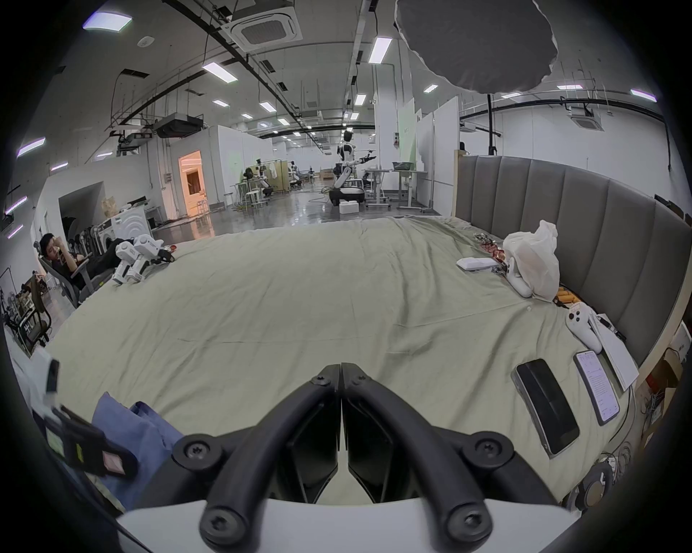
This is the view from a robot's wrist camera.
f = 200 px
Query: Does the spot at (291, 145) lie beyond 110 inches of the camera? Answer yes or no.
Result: Yes.
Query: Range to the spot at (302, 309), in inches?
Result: Approx. 15.8 inches.
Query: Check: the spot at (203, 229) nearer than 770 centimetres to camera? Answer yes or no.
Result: Yes.
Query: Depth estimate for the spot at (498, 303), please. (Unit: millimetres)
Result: Approx. 372 millimetres.
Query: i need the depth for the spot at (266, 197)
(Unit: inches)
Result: Approx. 237.3 inches.
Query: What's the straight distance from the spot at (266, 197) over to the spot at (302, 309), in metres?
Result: Approx. 6.715 metres.
